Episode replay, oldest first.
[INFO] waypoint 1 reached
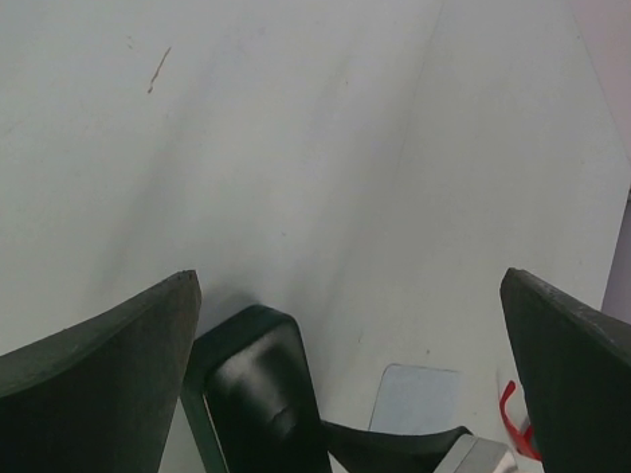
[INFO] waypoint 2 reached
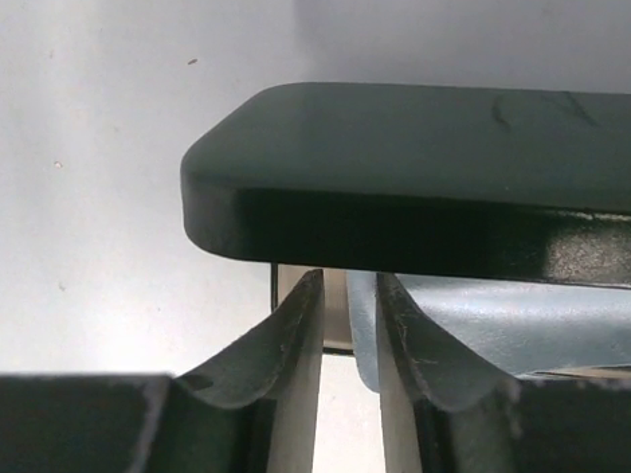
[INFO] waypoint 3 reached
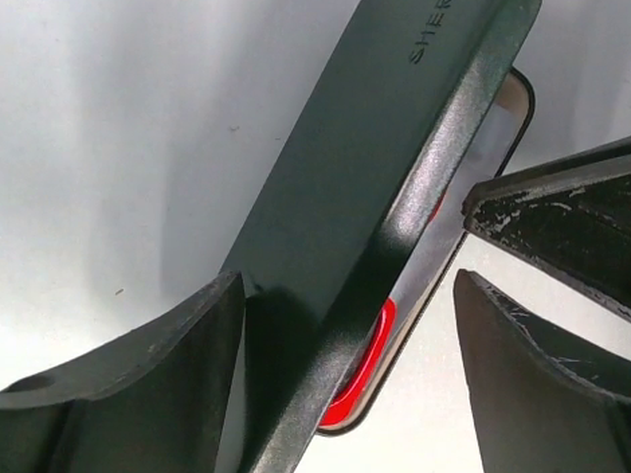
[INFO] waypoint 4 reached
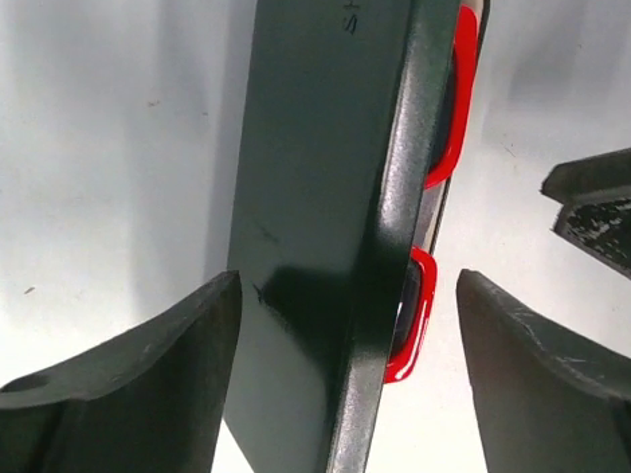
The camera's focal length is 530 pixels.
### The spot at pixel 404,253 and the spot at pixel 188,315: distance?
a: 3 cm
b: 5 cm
b

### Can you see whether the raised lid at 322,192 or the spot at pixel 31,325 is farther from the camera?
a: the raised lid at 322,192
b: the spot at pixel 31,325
b

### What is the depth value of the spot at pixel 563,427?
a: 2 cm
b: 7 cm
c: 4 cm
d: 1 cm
b

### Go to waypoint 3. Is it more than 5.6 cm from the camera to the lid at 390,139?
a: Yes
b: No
a

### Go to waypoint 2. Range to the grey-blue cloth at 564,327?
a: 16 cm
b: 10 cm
a

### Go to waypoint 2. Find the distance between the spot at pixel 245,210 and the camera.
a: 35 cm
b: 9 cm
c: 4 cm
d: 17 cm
b

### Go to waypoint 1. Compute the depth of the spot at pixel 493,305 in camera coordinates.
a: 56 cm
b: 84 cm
a

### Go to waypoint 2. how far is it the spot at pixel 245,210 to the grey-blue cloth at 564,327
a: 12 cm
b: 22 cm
a

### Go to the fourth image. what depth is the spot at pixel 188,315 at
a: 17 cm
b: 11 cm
b

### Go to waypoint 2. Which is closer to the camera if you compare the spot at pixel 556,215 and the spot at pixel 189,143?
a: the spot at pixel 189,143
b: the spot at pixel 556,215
b

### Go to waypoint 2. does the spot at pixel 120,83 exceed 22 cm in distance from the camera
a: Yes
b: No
b

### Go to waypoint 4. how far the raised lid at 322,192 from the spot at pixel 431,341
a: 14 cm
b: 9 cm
a

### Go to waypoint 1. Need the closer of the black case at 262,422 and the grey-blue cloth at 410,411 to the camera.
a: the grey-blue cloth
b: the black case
b

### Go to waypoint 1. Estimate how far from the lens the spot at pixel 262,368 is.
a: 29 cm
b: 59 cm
a

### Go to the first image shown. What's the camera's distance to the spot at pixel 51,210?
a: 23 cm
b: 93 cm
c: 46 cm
a

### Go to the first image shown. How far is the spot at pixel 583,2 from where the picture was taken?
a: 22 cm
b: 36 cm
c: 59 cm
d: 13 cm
c

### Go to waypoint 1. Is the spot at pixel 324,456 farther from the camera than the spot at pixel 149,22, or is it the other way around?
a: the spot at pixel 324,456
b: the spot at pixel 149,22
a

